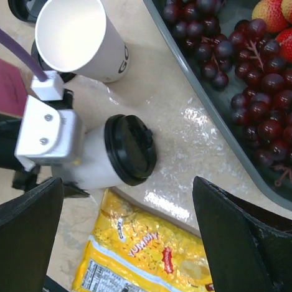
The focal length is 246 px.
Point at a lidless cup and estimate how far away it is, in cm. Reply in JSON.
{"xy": [81, 37], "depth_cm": 25.4}
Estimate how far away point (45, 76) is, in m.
0.181
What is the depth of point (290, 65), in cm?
27.2
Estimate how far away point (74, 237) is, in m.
0.392
